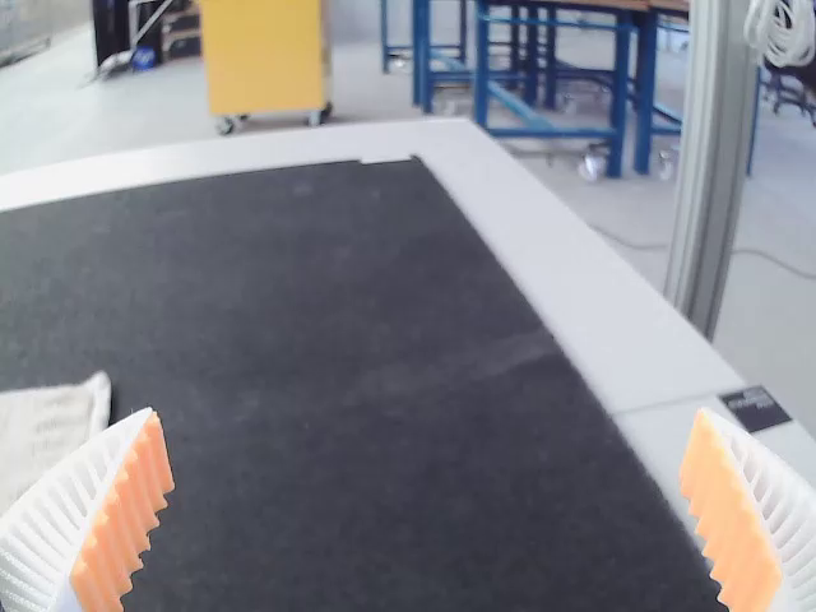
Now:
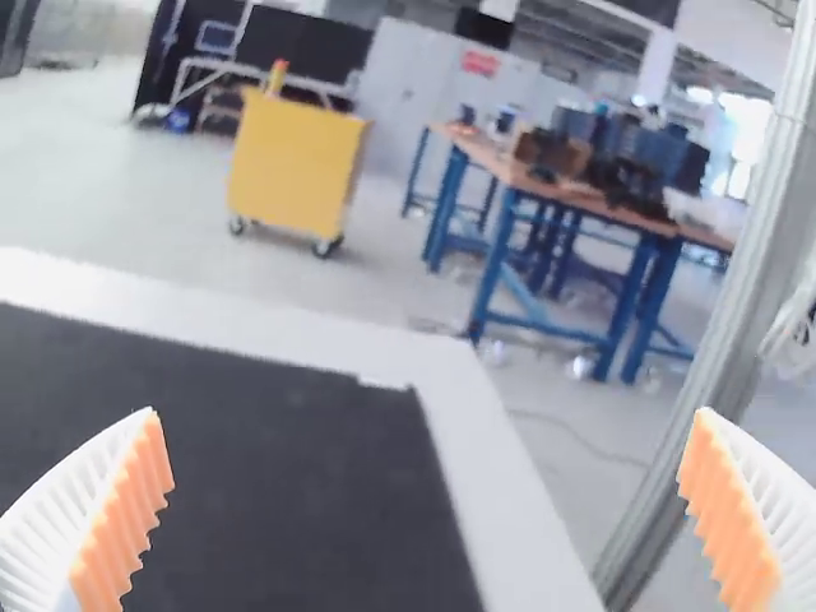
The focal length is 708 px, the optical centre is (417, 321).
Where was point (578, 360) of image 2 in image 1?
[588, 159]
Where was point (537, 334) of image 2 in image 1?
[542, 142]
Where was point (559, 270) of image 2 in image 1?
[548, 80]
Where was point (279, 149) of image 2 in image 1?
[245, 43]
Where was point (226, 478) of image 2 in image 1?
[244, 265]
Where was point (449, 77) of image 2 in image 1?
out of view
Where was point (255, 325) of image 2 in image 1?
[250, 151]
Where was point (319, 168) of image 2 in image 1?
[289, 48]
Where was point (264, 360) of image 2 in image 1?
[264, 171]
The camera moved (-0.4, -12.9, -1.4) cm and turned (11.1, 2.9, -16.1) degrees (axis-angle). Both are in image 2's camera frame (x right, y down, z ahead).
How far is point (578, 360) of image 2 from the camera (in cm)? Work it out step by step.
Same point in image 1: (588, 159)
Lens distortion: too large to triangulate
Depth ≈ 355.3 cm
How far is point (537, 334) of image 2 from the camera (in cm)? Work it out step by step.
Same point in image 1: (542, 142)
Lens distortion: too large to triangulate
Depth ≈ 398.6 cm
